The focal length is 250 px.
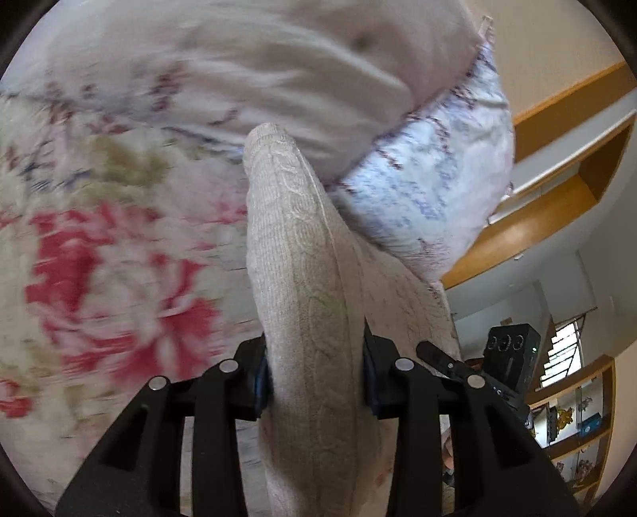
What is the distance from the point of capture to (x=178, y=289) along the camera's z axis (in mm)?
130

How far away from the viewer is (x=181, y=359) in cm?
11.3

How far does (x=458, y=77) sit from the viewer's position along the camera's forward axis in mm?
222

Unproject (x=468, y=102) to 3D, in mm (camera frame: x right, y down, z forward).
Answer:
(225, -232, 254)

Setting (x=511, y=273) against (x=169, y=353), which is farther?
(x=511, y=273)

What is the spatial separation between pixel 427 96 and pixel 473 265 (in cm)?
159.3

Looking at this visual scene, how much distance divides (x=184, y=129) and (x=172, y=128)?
1.2 centimetres

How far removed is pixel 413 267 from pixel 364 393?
15.69 inches

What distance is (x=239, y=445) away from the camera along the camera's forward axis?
10.4 cm

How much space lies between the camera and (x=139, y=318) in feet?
0.341

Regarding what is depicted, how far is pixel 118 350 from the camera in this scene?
8.7cm

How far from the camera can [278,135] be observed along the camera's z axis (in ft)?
0.459

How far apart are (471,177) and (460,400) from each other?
391 millimetres

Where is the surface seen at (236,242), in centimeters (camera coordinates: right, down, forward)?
(-6.0, -1.3, 17.6)

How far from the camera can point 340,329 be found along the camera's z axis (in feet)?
0.293

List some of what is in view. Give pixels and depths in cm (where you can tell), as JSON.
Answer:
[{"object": "floral bedspread", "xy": [112, 255], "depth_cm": 10.3}, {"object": "beige cable-knit garment", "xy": [303, 255]}]

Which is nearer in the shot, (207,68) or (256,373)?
(256,373)

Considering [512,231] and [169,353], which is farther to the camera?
[512,231]
